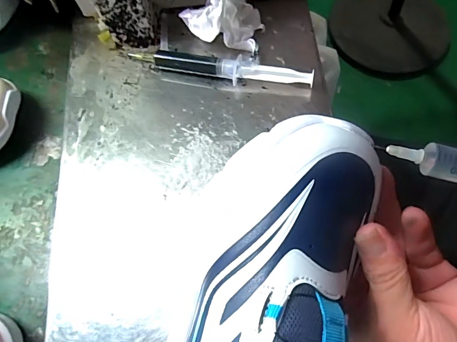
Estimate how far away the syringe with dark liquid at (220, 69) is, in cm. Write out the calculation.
Edge pixels: (130, 58), (313, 78)
Actual size ≈ 16.8 cm
Size in the image = √((313 - 130)² + (78 - 58)²) = 184 px
Focal length ≈ 380 px
Distance = focal length × actual size / size in the image = 380 × 16.8 / 184 = 34.7 cm
